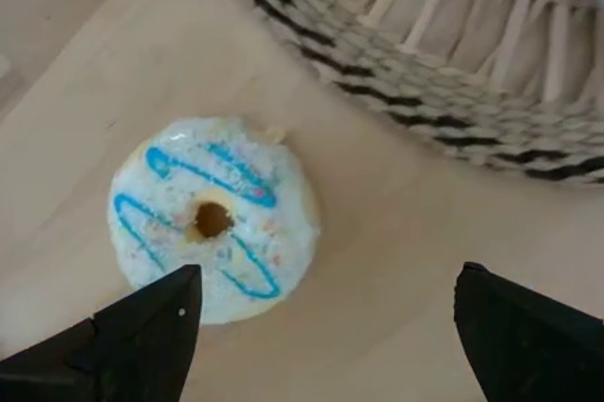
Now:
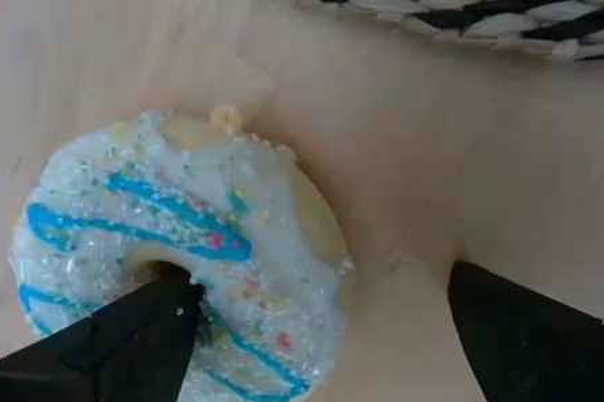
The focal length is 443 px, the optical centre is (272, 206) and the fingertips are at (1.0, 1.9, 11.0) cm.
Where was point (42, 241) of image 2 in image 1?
[151, 170]
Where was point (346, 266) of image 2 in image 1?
[318, 230]
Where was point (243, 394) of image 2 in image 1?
[241, 289]
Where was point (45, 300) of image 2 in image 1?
[135, 206]
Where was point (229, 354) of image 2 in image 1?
[241, 262]
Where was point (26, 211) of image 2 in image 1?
[146, 150]
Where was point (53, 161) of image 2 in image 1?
[173, 126]
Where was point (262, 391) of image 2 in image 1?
[253, 289]
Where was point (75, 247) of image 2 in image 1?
[171, 178]
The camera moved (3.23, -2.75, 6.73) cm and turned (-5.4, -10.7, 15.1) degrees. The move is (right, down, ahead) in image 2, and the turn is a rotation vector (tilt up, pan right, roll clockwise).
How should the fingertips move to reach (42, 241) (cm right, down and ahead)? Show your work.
In image 1: (151, 170)
Lens distortion: small
Corrected for the turn = (151, 170) rotated by (5.4, 10.7, -15.1) degrees = (225, 151)
Disparity in x = 225 - 42 = 183 px
Pixels from centre = 225 - 272 = -47 px
Depth = (focal length * move right - pixels from centre * move ahead) / disparity = (443 * 3.23 - (-47) * 6.73) / 183 = (1430.89 - (-316.31)) / 183 = 1747.2 / 183 = 9.5 cm
Right of the camera = (x - centre x) * depth / focal length = (42 - 272) * 9.5 / 443 = -4.9 cm
Down from the camera = (y - centre y) * depth / focal length = (241 - 206) * 9.5 / 443 = 0.8 cm
From the fingertips = (right, down, depth) - fingertips = (-4.9, 0.8, 9.5) - (1.0, 1.9, 11.0) = (-5.9, -1.1, -1.5) cm
Between the fingers? no
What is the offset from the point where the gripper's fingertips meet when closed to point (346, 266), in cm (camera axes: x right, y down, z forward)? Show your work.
In image 1: (318, 230)
Lens distortion: small
Corrected for the turn = (318, 230) rotated by (5.4, 10.7, -15.1) degrees = (403, 164)
Disparity in y = 164 - 266 = -102 px
Pixels from centre = 164 - 206 = -42 px
Depth = (focal length * move down - pixels from centre * move ahead) / disparity = (443 * (-2.75) - (-42) * 6.73) / (-102) = (-1218.25 - (-282.66)) / (-102) = -935.59 / (-102) = 9.2 cm
Right of the camera = (x - centre x) * depth / focal length = (346 - 272) * 9.2 / 443 = 1.5 cm
Down from the camera = (y - centre y) * depth / focal length = (266 - 206) * 9.2 / 443 = 1.2 cm
From the fingertips = (right, down, depth) - fingertips = (1.5, 1.2, 9.2) - (1.0, 1.9, 11.0) = (0.5, -0.7, -1.8) cm
Between the fingers? maybe
